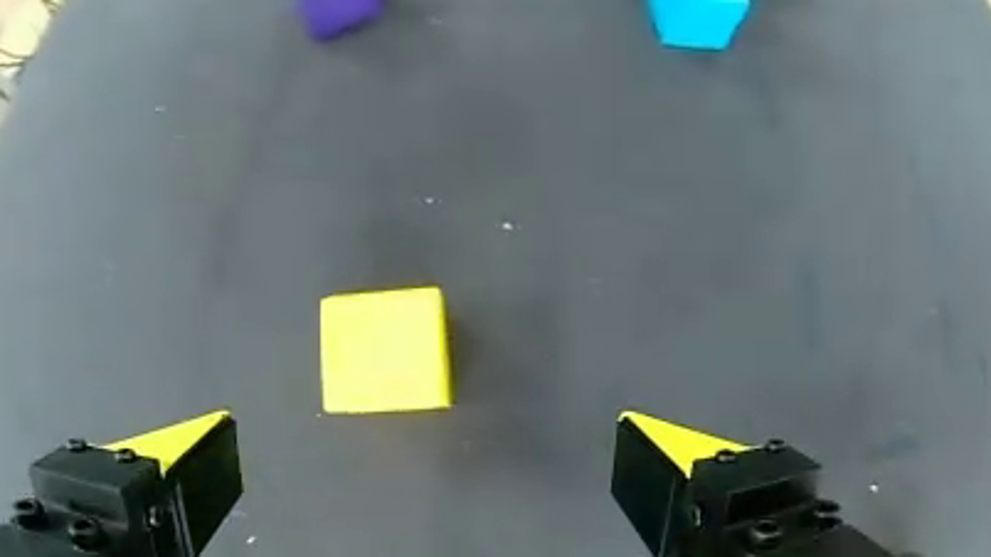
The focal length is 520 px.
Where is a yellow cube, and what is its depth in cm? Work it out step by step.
Position in the image: (383, 341)
Opposite edges: (322, 354), (448, 347)
Span in pixels = √((448 − 322)² + (354 − 347)²) = 126 px
Actual span ≈ 3.2 cm
Depth = focal length × actual span ÷ span in pixels = 520 × 3.2 ÷ 126 = 13.2 cm
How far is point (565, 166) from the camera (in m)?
0.174
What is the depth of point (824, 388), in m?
0.141
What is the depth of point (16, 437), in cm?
15.3
